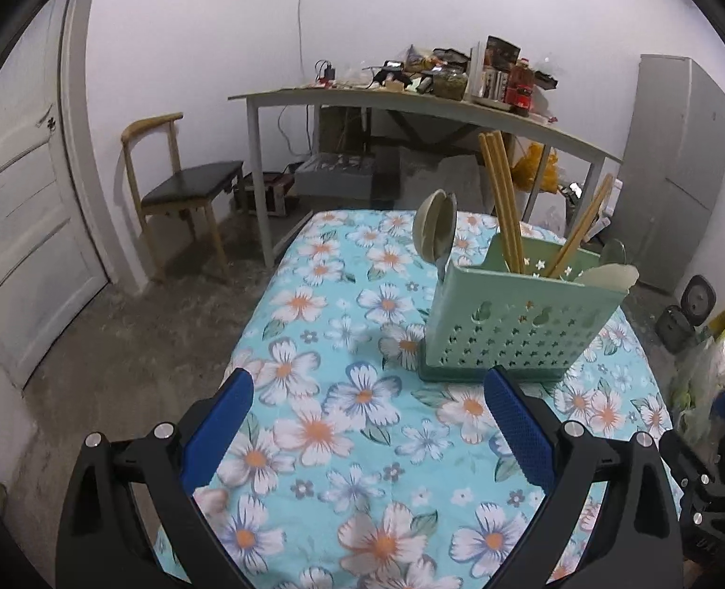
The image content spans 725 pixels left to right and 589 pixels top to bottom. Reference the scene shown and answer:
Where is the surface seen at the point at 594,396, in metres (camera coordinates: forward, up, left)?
(0.245, -0.124, -0.275)

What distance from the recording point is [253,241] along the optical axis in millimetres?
1375

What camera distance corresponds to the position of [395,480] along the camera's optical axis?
0.655 ft

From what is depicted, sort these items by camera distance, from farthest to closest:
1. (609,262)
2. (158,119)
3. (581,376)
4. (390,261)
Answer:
(158,119) → (390,261) → (581,376) → (609,262)

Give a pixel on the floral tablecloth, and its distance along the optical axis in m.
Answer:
(358, 444), 0.225 m

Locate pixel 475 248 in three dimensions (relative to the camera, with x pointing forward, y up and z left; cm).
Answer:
(45.4, 7.7, -18.9)

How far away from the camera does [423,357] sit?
28.7 centimetres

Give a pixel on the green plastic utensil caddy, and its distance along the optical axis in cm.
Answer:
[509, 321], 21.9 cm

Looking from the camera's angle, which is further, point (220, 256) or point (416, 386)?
point (220, 256)

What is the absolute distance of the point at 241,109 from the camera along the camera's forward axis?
1330mm

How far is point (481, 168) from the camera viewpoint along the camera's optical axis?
1.214 m

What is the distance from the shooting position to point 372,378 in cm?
27.5

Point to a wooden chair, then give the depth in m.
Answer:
(179, 189), 0.872 m

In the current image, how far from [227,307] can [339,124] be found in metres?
1.103

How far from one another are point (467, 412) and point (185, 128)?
151.6 cm

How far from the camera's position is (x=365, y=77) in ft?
3.449

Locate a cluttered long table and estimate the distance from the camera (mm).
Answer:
(415, 109), 651 mm

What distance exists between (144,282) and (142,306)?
6.48 inches

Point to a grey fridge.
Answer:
(674, 180)

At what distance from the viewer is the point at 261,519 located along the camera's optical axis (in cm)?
16.4

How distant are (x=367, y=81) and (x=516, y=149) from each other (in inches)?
42.31

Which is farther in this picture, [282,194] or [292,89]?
[282,194]
